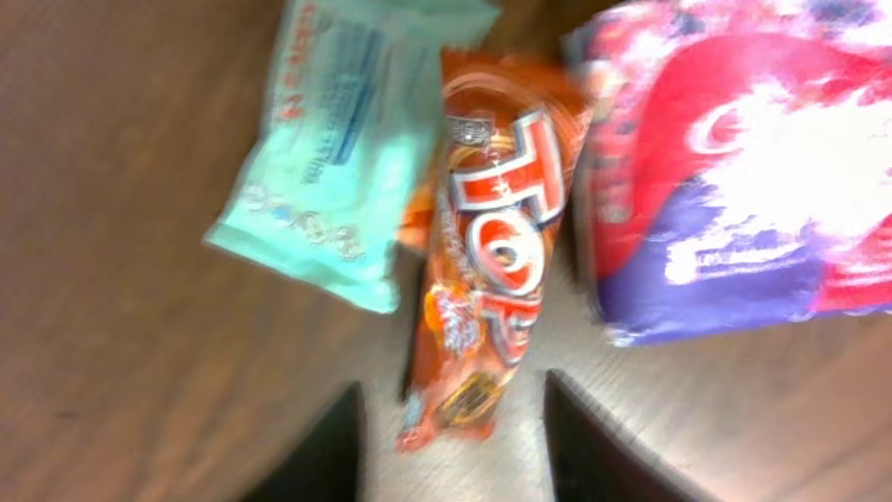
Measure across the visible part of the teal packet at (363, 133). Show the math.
Actual size: about 6.6 cm
Endpoints: (267, 101), (428, 156)
Apparent size = sqrt((428 - 267)^2 + (156 - 101)^2) = 170 px
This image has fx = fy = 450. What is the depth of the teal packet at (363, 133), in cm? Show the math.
Depth = focal length * actual size / apparent size = 450 * 6.6 / 170 = 17.5 cm
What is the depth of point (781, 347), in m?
0.22
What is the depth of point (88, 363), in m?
0.22
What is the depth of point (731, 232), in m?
0.15
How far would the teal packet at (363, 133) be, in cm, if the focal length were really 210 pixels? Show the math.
Depth = focal length * actual size / apparent size = 210 * 6.6 / 170 = 8.2 cm
